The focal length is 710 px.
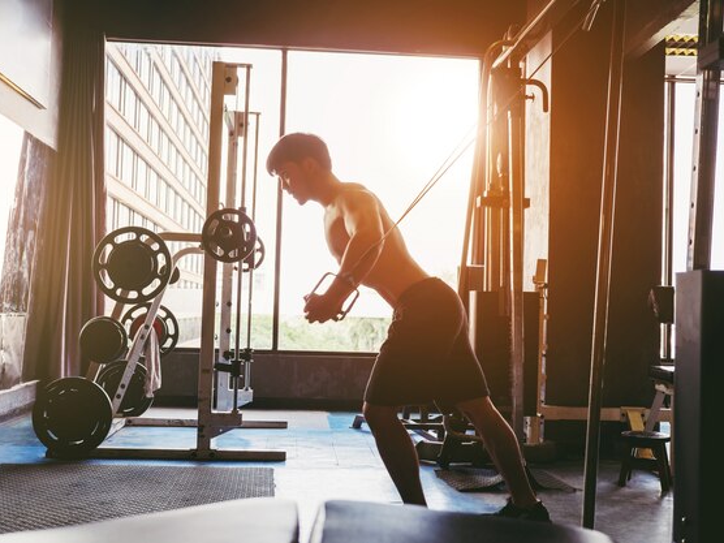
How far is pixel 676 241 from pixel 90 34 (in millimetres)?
5120

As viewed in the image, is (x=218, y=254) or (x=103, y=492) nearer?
(x=103, y=492)

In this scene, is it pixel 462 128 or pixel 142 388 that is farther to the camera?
pixel 462 128

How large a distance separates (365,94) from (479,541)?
565cm

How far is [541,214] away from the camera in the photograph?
15.5 feet

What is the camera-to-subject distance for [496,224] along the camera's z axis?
371 cm

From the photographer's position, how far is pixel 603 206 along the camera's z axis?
4.97ft

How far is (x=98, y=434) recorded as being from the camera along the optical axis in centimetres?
379

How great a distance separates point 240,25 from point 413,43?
1.44m

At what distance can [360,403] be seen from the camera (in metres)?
6.03

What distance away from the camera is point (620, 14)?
5.05ft

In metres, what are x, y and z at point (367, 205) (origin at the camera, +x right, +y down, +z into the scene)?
(0.02, -0.21, 2.23)

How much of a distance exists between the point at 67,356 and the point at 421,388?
4092mm

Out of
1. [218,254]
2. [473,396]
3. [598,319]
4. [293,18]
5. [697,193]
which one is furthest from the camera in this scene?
[293,18]

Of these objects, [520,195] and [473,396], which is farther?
[520,195]

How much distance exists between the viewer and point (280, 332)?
5.98m

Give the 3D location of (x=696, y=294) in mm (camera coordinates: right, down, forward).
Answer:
(798, 56, 1688)

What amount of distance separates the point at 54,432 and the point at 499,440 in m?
2.60

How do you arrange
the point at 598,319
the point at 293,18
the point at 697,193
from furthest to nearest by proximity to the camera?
the point at 293,18
the point at 697,193
the point at 598,319

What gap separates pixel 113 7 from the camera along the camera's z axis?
226 inches

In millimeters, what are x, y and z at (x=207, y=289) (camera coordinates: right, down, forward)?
(-879, 104, 4018)

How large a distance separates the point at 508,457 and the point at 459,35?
177 inches

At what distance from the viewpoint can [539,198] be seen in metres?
4.77
